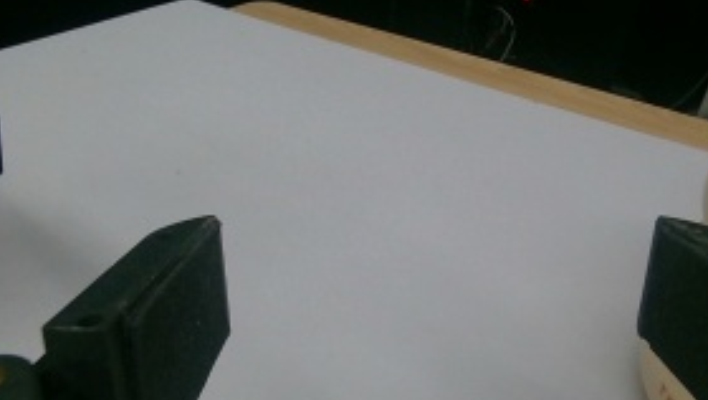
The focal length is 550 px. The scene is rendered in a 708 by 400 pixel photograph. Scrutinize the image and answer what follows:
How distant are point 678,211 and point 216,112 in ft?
0.97

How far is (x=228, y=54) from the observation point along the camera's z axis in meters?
0.48

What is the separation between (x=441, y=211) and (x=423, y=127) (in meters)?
0.09

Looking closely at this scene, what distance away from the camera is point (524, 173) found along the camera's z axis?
0.32 meters

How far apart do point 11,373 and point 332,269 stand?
0.19 meters

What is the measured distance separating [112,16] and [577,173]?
1231mm

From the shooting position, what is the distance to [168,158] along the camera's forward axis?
0.34 meters

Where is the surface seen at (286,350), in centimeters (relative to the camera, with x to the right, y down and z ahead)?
(-2.6, 6.0, 21.6)

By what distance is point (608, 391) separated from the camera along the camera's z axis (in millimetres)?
193

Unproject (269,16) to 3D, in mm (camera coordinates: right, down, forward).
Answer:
(-91, -200, 623)

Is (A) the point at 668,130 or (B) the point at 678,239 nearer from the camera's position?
(B) the point at 678,239

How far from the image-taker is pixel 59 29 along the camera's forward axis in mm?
1179

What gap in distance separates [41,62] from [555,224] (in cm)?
42.2

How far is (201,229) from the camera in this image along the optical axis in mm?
92

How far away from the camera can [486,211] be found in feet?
0.94

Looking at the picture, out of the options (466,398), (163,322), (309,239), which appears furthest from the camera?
(309,239)

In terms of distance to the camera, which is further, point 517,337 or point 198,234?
point 517,337

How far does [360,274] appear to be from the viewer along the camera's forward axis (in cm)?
25.0

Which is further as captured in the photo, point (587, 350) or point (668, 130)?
point (668, 130)

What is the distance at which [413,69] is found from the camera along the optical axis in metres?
0.45

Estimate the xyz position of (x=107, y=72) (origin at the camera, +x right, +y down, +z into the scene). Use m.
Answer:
(-0.193, -0.100, 0.451)

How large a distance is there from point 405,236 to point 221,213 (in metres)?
0.10

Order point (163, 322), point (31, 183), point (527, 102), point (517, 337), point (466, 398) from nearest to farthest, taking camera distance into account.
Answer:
point (163, 322), point (466, 398), point (517, 337), point (31, 183), point (527, 102)
